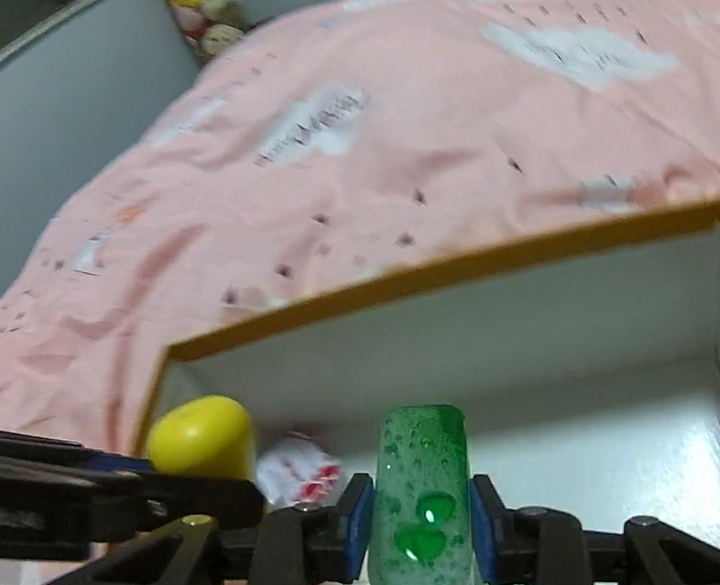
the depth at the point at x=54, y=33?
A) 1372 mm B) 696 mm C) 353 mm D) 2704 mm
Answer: A) 1372 mm
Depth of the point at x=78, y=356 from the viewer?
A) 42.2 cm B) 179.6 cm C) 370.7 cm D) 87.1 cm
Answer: A) 42.2 cm
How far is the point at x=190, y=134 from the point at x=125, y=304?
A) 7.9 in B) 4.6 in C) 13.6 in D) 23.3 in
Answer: C) 13.6 in
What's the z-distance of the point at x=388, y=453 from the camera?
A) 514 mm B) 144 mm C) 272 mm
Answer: B) 144 mm
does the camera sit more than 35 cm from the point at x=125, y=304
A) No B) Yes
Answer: B) Yes
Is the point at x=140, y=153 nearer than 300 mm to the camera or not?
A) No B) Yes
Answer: A) No
